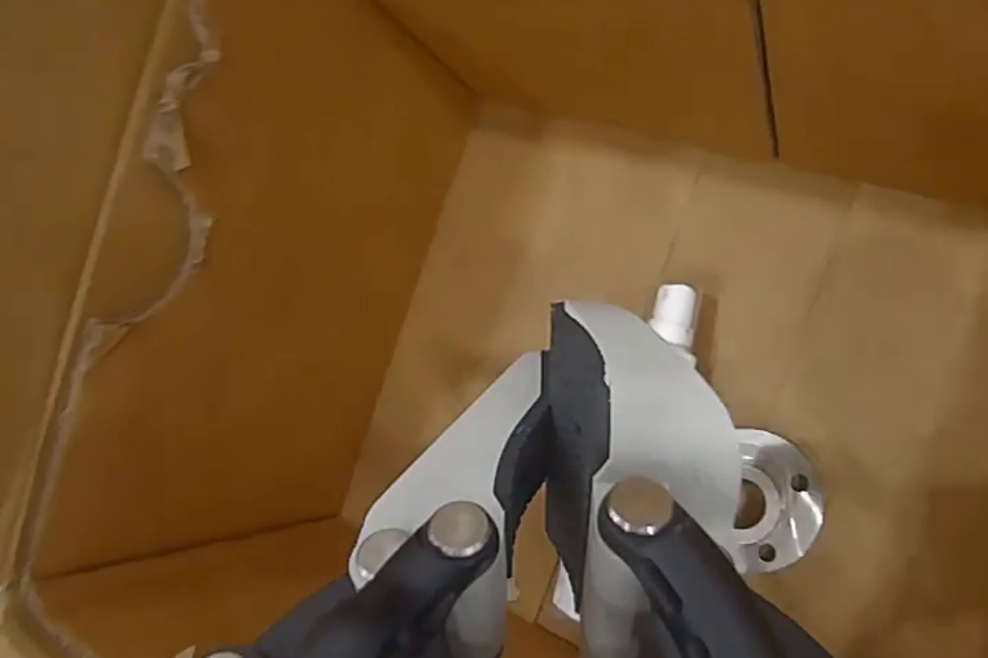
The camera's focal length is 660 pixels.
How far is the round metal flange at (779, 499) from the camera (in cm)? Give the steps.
True size ≈ 5.0 cm
Edge pixels: (779, 569), (780, 437)
Size in the image = √((780 − 779)² + (569 − 437)²) = 132 px
Depth = focal length × true size ÷ size in the image = 660 × 5.0 ÷ 132 = 25.0 cm
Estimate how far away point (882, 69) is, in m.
0.17
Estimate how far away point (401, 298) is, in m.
0.32
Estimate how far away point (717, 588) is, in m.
0.08
